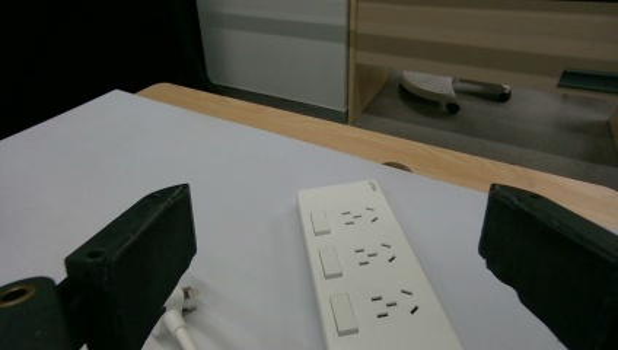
Input: Tell me the distance from the camera to the point at 158,308. Answer in a sentence.
Output: In this image, the depth of the point at 158,308 is roughly 7.3 cm.
Input: Hey, which is nearer the camera, the point at 191,60 or the strip located at 368,285? Answer in a sentence.
Output: Between the point at 191,60 and the strip located at 368,285, the one more in the foreground is the strip located at 368,285.
Input: How far away does the point at 123,282 sit from the point where this was shot? Answer in a sentence.
Output: In camera coordinates, the point at 123,282 has a depth of 6.1 cm.
Input: How much distance separates the camera from the point at 131,178? Answer in a sentence.
Output: The point at 131,178 has a depth from the camera of 39.5 cm.
Input: quick check: the point at 169,133 or the point at 448,194 closer to cam? Answer in a sentence.
Output: For the point at 169,133 versus the point at 448,194, closer to the camera is the point at 448,194.
Input: Distance, the point at 158,308 to the strip located at 368,285? Answer in a sentence.
Output: A string stretched from the point at 158,308 to the strip located at 368,285 would measure 19.1 cm.
Input: Check: the point at 468,228 nearer than 60 cm to camera? (yes/no)
Output: Yes
Input: What is the direct line distance between the point at 131,178 and the point at 191,60? Answer in a sentence.
Output: distance from the point at 131,178 to the point at 191,60 is roughly 118.7 cm
